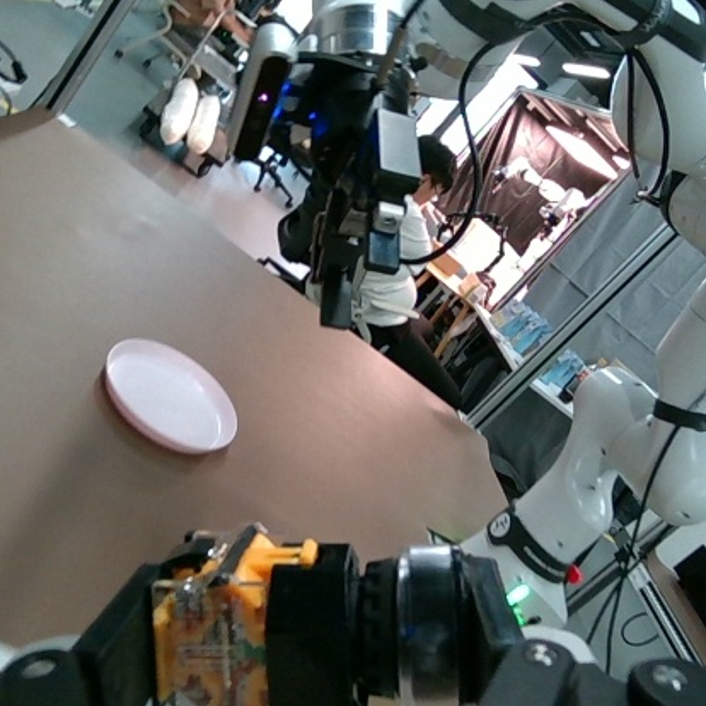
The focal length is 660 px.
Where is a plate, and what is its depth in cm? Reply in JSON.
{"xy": [169, 398], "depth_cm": 84.0}
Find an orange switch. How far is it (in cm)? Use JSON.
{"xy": [219, 628], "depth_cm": 13.6}
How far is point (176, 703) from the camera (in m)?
0.137
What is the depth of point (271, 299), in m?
1.384
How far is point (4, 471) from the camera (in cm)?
58.9
